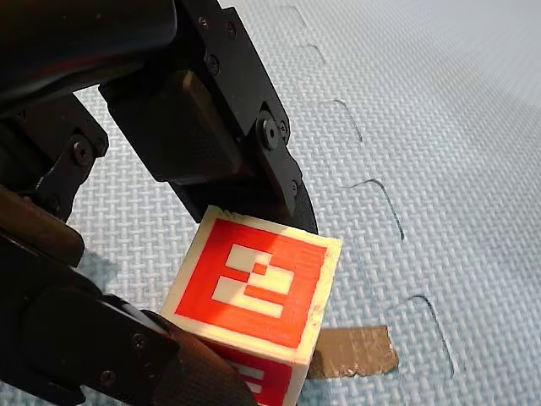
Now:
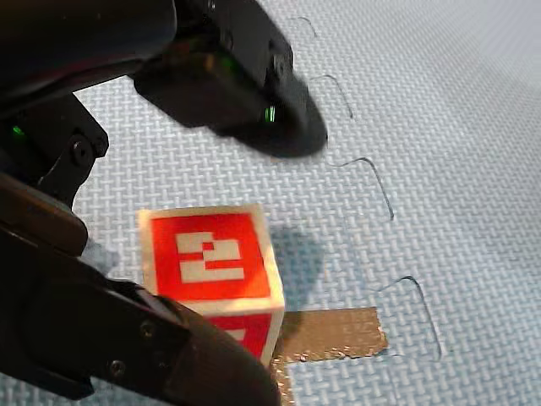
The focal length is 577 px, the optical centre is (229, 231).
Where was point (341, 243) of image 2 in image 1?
[350, 262]
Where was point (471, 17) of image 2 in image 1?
[478, 43]
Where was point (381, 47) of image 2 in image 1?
[389, 73]
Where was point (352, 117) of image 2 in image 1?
[361, 141]
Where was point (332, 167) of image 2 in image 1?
[341, 188]
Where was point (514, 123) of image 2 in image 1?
[523, 144]
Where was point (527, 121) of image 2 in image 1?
[535, 142]
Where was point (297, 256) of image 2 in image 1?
hidden
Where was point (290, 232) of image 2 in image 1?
moved
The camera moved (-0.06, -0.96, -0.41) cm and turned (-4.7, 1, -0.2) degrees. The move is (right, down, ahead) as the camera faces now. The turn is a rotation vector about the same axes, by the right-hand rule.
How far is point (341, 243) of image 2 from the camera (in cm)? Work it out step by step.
In image 1: (350, 262)
Lens distortion: small
Corrected for the turn = (350, 262) rotated by (4.7, -1, 0.2) degrees = (339, 215)
Parallax in y = 215 - 243 = -28 px
Pixels from centre = 215 - 231 = -16 px
Depth = (focal length * move down - pixels from centre * move ahead) / parallax = (577 * (-0.96) - (-16) * (-0.41)) / (-28) = (-553.92 - 6.56) / (-28) = -560.48 / (-28) = 20.0 cm
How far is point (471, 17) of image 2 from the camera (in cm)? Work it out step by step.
In image 1: (478, 43)
Lens distortion: too large to triangulate
Depth by eye ~ 35.5 cm
